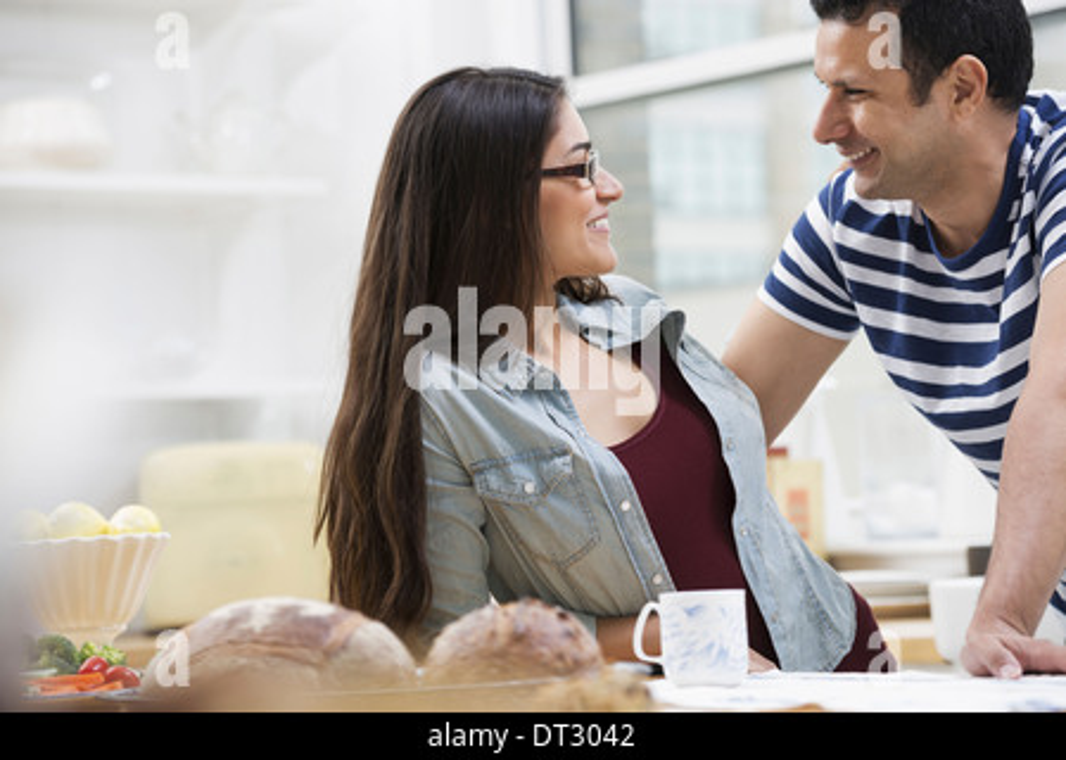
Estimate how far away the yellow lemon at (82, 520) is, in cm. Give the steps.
Opposite edges: (46, 526), (108, 522)
Physical size ≈ 8.3 cm
Size in the image = √((108 − 46)² + (526 − 522)²) = 62 px
Focal length ≈ 2310 px
Depth = focal length × physical size ÷ size in the image = 2310 × 8.3 ÷ 62 = 309.2 cm
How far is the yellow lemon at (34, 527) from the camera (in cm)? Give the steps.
Opposite edges: (34, 510), (34, 541)
Physical size ≈ 3.0 cm
Size in the image = 541 − 510 = 31 px
Depth = focal length × physical size ÷ size in the image = 2310 × 3.0 ÷ 31 = 223.5 cm
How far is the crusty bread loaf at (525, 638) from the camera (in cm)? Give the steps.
Opposite edges: (423, 665), (602, 652)
Physical size ≈ 16.7 cm
Size in the image = √((602 − 423)² + (665 − 652)²) = 179 px
Depth = focal length × physical size ÷ size in the image = 2310 × 16.7 ÷ 179 = 215.5 cm
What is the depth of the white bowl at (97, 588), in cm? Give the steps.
Opposite edges: (26, 548), (165, 548)
Physical size ≈ 19.0 cm
Size in the image = 165 − 26 = 139 px
Depth = focal length × physical size ÷ size in the image = 2310 × 19.0 ÷ 139 = 315.8 cm
